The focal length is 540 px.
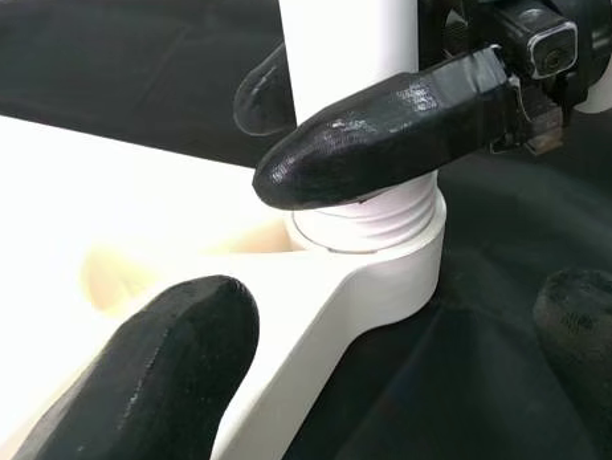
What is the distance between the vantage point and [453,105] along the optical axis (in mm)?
125

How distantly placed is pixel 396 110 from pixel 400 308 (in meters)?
0.10

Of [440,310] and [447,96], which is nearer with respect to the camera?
[447,96]

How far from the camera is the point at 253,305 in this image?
3.91 inches

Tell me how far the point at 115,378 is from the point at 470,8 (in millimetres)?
118

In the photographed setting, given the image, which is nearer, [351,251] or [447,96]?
[447,96]

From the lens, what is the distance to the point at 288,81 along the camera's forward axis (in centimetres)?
19.4

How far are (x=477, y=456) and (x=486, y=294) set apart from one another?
7.5 cm

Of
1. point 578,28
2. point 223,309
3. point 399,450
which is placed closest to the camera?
point 223,309

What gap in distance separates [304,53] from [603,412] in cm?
12.1

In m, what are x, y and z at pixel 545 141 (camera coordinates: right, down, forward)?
(0.060, -0.022, 0.132)

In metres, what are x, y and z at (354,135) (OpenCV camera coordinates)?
(0.011, -0.022, 0.126)

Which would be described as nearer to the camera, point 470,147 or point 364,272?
point 470,147

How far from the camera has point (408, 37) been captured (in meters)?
0.15

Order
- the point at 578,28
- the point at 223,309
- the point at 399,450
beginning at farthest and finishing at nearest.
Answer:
the point at 399,450 > the point at 578,28 > the point at 223,309

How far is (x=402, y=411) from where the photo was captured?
0.19 meters

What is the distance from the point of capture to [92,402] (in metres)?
0.06

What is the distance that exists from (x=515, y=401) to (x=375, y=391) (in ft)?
0.17

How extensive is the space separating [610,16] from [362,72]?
0.206 ft

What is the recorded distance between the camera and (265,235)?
223 millimetres

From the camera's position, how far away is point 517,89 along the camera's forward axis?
0.13m

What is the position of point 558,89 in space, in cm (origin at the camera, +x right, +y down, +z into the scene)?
(6.4, -3.6, 13.5)

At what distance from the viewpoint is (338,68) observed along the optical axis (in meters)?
0.15
